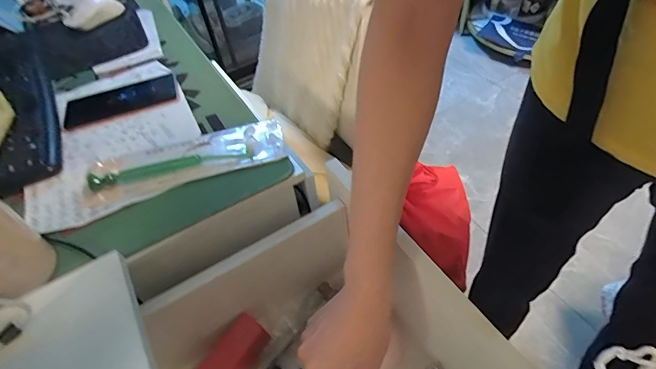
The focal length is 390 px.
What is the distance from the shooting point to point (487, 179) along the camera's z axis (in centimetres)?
155.8

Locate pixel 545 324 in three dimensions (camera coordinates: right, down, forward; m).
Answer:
(0.586, 0.378, 1.065)

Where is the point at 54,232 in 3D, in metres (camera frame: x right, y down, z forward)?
(-0.285, 0.050, 0.411)

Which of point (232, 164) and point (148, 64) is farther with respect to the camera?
point (148, 64)

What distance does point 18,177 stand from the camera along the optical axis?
456 millimetres

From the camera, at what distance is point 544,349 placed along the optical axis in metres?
1.05

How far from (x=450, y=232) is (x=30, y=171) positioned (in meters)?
0.71

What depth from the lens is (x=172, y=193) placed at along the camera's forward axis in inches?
17.30

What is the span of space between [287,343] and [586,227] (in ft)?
1.40

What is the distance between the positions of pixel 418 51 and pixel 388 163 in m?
0.09

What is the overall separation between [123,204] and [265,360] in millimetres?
235

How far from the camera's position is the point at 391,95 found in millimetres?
312

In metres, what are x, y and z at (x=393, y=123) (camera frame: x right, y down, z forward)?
(0.053, -0.049, 0.317)

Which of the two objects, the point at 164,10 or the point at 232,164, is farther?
the point at 164,10

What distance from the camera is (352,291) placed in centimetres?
33.5

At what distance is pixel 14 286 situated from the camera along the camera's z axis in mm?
352

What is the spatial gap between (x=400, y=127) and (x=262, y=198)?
0.604 ft

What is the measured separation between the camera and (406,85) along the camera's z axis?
311mm

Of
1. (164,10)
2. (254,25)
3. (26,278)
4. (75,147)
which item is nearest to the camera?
(26,278)

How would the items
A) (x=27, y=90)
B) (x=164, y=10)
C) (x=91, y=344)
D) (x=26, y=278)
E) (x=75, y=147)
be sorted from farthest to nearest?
(x=164, y=10) → (x=27, y=90) → (x=75, y=147) → (x=26, y=278) → (x=91, y=344)

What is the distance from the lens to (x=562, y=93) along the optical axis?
37.7 cm

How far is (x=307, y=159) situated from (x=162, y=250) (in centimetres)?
35.8

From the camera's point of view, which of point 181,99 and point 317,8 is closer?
point 181,99
